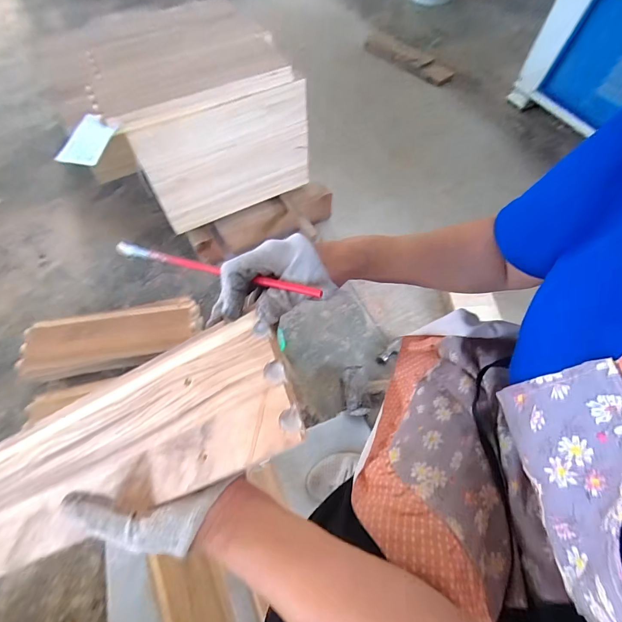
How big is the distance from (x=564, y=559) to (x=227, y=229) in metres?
0.882

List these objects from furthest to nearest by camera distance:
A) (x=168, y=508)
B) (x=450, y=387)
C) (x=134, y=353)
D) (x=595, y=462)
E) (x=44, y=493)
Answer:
(x=134, y=353) → (x=450, y=387) → (x=44, y=493) → (x=168, y=508) → (x=595, y=462)

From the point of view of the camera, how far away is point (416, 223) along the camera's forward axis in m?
1.378

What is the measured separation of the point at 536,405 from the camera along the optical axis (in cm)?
24.7

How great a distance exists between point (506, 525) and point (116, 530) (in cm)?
33.5

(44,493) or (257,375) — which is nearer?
(257,375)

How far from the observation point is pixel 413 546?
0.904ft

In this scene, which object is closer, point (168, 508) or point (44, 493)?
point (168, 508)

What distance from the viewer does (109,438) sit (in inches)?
11.73

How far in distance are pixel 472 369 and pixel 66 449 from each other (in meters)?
0.429

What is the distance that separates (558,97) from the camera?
4.107 feet

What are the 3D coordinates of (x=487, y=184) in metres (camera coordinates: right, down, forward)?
(0.696, -0.500, 1.309)

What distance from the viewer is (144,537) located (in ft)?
0.811

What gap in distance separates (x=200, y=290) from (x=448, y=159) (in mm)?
1107

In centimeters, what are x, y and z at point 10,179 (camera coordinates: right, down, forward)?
(-107.1, -47.0, 118.9)

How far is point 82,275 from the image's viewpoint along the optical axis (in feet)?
3.103

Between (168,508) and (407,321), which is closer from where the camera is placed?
(168,508)

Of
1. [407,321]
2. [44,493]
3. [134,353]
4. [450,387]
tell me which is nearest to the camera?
[44,493]

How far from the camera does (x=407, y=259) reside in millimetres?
350

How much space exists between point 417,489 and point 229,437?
0.616ft

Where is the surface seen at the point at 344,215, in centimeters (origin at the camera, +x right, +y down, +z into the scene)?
(12.0, -34.1, 118.8)

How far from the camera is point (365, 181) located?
1227 mm

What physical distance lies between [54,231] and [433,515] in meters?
1.231
